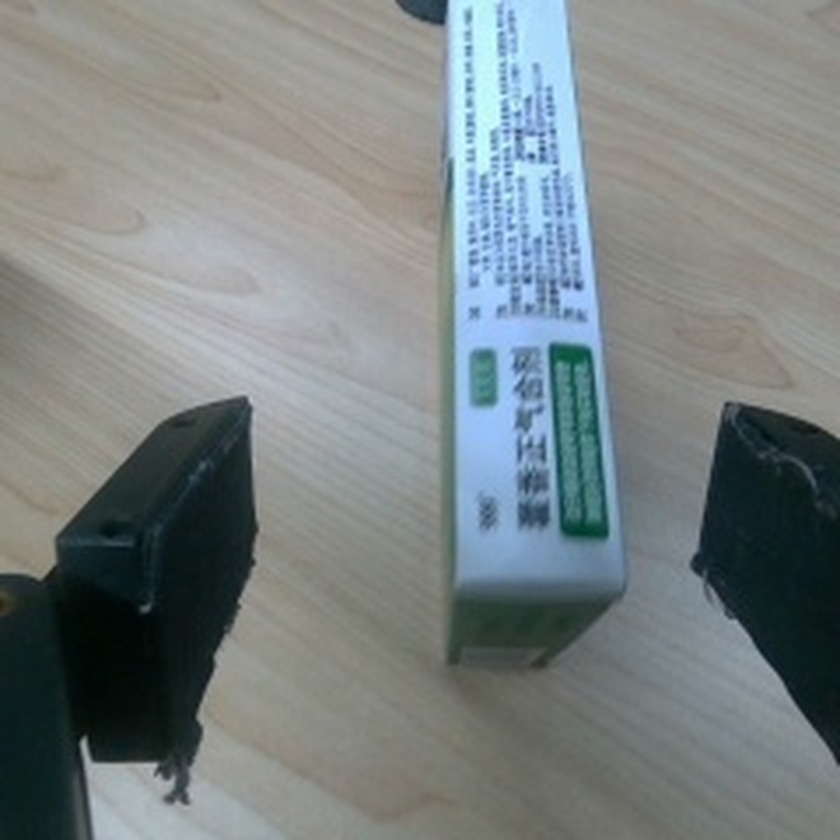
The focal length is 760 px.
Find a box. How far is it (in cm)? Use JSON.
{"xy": [537, 568], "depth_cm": 12.2}
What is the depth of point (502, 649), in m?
0.172
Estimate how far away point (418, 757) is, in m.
0.196
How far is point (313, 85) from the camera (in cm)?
29.4
